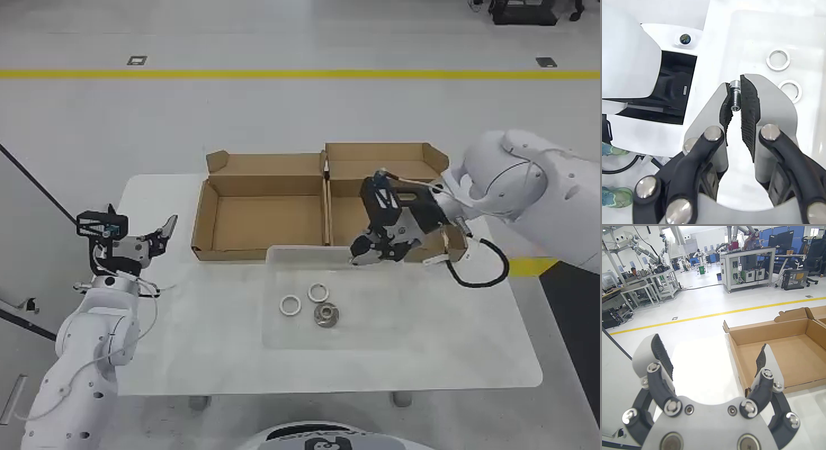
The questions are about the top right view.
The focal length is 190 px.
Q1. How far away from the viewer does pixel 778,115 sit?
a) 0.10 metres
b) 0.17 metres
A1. a

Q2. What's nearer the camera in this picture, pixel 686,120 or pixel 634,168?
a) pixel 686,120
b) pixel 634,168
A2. a

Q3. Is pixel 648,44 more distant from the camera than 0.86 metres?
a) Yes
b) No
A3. b

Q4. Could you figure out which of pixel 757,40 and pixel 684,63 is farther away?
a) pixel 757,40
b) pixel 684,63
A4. b

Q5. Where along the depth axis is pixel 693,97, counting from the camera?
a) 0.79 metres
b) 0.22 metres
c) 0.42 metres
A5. c

